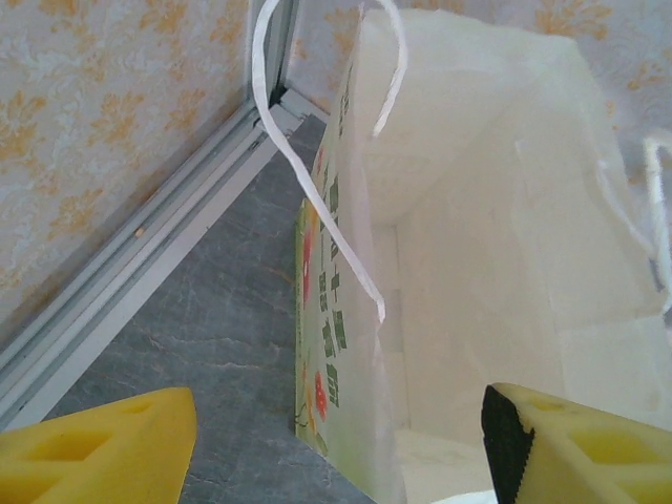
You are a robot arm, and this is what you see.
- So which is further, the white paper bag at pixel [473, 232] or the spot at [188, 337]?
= spot at [188, 337]
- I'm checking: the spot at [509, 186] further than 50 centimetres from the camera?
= No
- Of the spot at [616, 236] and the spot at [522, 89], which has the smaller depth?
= spot at [616, 236]
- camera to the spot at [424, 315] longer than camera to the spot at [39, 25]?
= Yes
